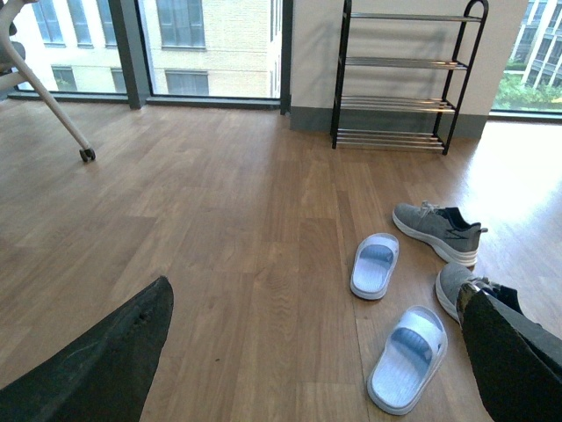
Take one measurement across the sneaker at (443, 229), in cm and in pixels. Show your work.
Actual span ≈ 23.2 cm
Opposite edges: (405, 204), (477, 251)
Apparent span = √((477 − 405)² + (251 − 204)²) = 86 px
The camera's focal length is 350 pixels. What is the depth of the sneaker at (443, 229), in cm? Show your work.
Depth = focal length × actual span / apparent span = 350 × 23.2 / 86 = 94.4 cm
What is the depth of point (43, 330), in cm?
67.5
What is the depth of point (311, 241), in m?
0.933
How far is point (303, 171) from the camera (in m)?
1.300
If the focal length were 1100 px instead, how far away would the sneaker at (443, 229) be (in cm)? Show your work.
Depth = focal length × actual span / apparent span = 1100 × 23.2 / 86 = 296.7 cm
